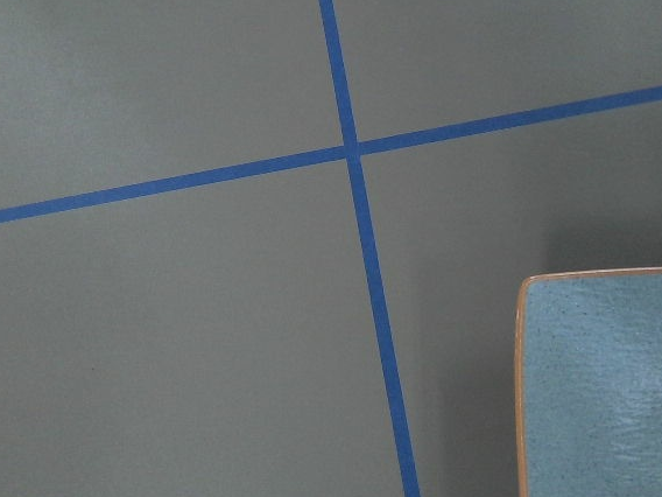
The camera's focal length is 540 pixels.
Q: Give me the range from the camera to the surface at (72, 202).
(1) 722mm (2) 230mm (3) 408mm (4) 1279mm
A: (3)
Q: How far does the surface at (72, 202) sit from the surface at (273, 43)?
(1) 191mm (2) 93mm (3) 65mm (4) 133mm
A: (1)
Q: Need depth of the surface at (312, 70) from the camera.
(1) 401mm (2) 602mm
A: (1)
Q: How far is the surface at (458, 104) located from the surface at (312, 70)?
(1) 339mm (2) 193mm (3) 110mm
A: (3)
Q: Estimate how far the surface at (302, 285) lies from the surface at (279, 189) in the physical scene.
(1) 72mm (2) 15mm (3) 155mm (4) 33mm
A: (1)
